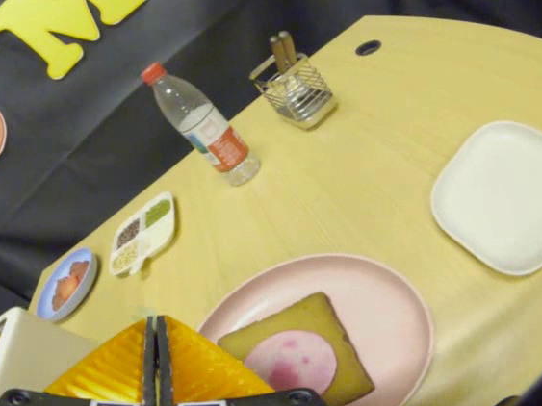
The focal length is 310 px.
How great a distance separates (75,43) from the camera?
544mm

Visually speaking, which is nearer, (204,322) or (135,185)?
(204,322)

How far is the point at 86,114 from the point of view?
641 mm

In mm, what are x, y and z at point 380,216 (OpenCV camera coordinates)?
(118, 18, 312)

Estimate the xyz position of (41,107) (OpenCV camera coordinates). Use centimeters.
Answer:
(-55.7, -27.9, 58.4)

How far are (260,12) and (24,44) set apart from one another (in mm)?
621

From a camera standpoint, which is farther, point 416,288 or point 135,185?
point 135,185

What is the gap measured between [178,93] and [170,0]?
45.4cm

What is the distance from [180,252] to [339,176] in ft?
0.863

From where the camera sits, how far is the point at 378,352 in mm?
199

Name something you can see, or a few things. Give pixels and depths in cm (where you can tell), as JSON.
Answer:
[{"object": "leafy greens", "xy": [159, 214], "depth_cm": 54.0}, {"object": "white toaster", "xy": [20, 359], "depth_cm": 16.2}, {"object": "wooden table", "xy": [343, 186], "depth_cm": 37.2}, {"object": "pink plate", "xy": [391, 301], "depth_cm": 22.3}, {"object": "plastic water bottle", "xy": [204, 124]}, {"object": "white square tray", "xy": [509, 196]}]

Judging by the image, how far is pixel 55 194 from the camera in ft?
2.290

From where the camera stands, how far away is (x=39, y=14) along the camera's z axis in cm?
45.7

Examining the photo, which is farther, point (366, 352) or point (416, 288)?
point (416, 288)

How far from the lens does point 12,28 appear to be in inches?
17.33

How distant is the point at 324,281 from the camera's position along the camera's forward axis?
0.272 metres

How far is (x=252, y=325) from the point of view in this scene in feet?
0.857

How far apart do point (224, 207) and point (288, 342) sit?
0.291 meters
